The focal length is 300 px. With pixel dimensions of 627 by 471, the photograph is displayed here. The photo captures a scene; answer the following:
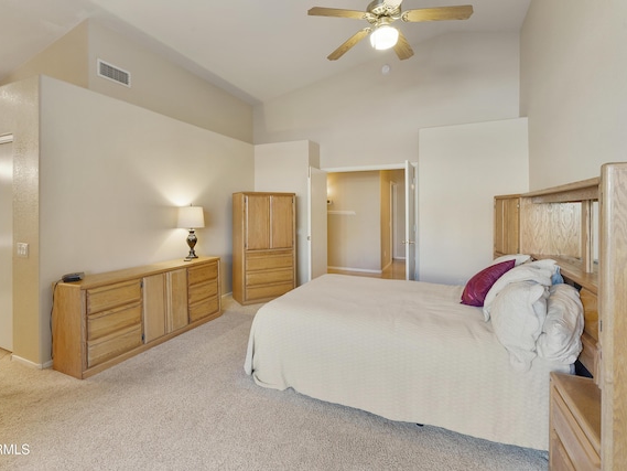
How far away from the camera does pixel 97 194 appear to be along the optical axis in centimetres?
287

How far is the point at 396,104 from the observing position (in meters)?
4.87

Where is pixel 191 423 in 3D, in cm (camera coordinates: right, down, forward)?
(-77, 118, 188)

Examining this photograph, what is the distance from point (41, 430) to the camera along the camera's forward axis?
1.77m

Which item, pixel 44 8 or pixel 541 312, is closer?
pixel 541 312

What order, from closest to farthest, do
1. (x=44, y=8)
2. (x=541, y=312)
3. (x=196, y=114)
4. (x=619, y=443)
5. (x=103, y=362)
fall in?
1. (x=619, y=443)
2. (x=541, y=312)
3. (x=103, y=362)
4. (x=44, y=8)
5. (x=196, y=114)

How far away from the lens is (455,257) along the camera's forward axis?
411 centimetres

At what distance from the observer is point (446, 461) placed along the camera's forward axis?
1.63 metres

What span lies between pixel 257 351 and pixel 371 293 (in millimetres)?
1064

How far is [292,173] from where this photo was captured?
5.17 metres

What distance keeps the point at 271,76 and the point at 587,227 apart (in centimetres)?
460

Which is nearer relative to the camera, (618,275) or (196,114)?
(618,275)

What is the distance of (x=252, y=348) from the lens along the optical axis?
90.9 inches

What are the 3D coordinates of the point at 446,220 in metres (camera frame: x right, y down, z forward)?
(1.80, -0.21, 4.14)

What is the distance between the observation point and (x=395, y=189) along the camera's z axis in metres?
8.48

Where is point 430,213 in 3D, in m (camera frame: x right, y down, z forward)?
(1.61, -0.31, 4.22)

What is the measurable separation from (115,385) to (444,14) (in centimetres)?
384

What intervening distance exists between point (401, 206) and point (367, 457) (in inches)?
307

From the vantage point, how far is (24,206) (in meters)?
2.48

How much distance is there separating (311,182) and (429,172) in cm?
174

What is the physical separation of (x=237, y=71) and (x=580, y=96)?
4.13 meters

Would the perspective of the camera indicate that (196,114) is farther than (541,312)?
Yes

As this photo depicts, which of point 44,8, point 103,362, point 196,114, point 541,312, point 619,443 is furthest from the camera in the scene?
point 196,114
